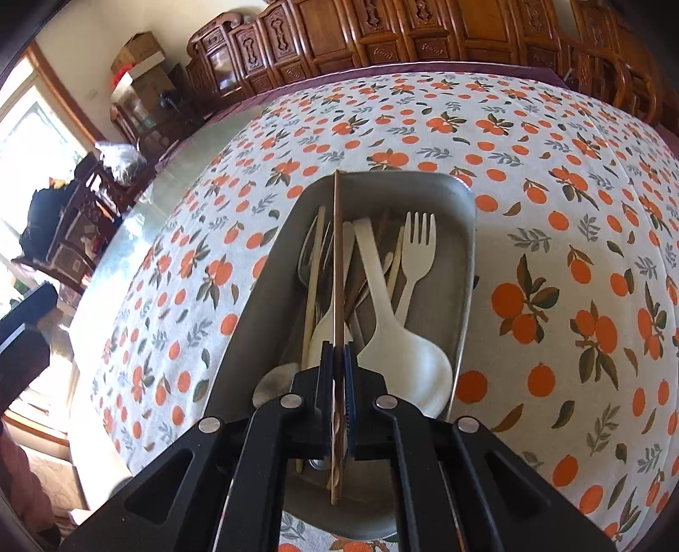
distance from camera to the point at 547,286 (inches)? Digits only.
5.6

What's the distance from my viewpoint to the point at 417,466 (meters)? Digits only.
0.050

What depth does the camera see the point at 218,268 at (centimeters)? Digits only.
26.3

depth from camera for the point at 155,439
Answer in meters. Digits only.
0.183

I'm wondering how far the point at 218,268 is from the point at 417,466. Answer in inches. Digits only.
10.5

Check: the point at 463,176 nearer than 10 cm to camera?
No.

